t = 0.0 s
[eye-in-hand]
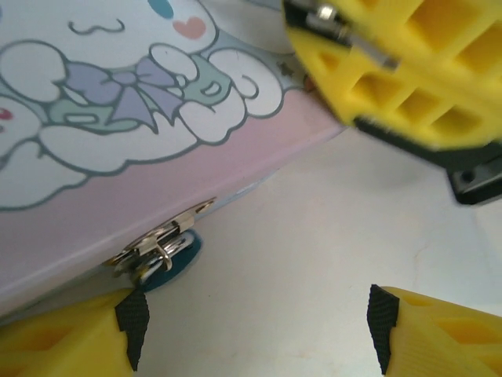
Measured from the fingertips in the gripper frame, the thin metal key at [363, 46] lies 2.3 centimetres right, 7.1 centimetres up and 0.4 centimetres forward.
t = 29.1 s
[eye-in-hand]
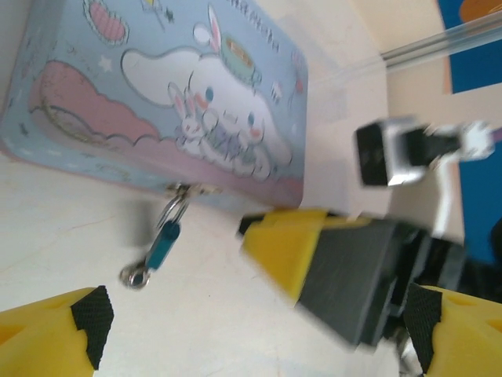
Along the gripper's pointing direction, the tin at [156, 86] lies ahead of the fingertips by 7.8 centimetres.
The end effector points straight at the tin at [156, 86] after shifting 4.6 centimetres left and 5.3 centimetres up.
